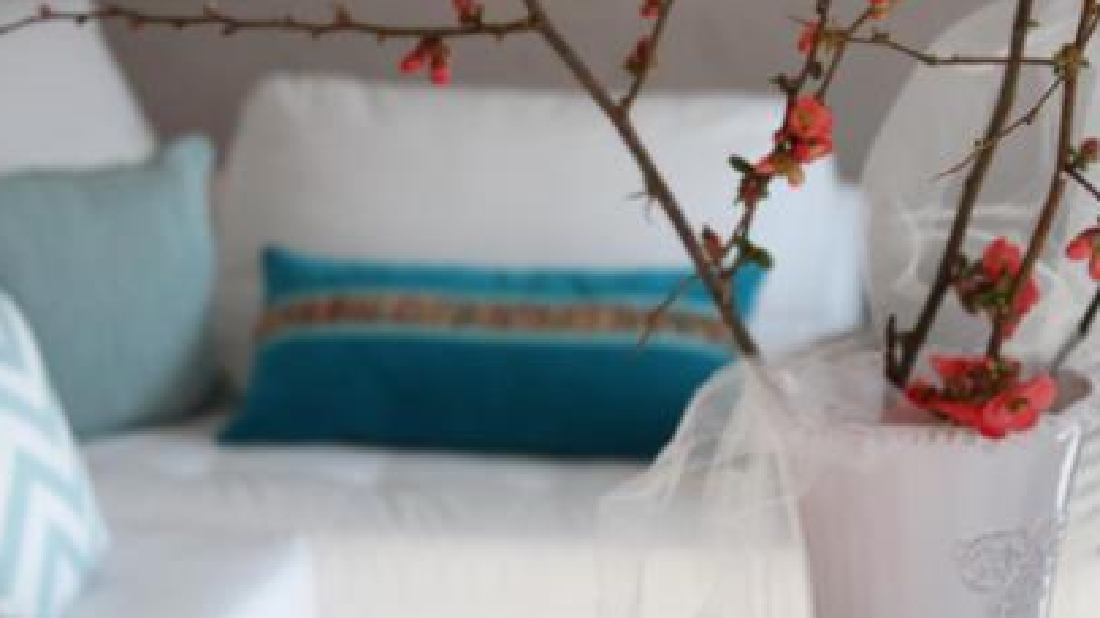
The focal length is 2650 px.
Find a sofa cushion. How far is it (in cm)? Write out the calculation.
Location: (513, 191)
Edge pixels: (226, 174), (854, 218)
Size in pixels = sqrt((854 - 226)^2 + (218 - 174)^2) = 630 px
Actual size: about 66.2 cm
Distance = focal length * actual size / size in pixels = 2650 * 66.2 / 630 = 278.5 cm
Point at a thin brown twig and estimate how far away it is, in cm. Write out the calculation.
Location: (941, 58)
Edge pixels: (852, 42), (1052, 66)
Size in pixels = sqrt((1052 - 852)^2 + (66 - 42)^2) = 201 px
Actual size: about 11.2 cm
Distance = focal length * actual size / size in pixels = 2650 * 11.2 / 201 = 147.7 cm
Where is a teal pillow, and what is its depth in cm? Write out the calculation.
Location: (475, 359)
Edge pixels: (258, 359), (730, 353)
Size in pixels = sqrt((730 - 258)^2 + (359 - 353)^2) = 472 px
Actual size: about 46.5 cm
Distance = focal length * actual size / size in pixels = 2650 * 46.5 / 472 = 261.1 cm
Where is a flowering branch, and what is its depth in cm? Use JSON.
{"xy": [1085, 39], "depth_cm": 141.3}
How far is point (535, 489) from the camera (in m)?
2.510
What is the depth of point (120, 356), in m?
2.693
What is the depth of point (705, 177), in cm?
274.3
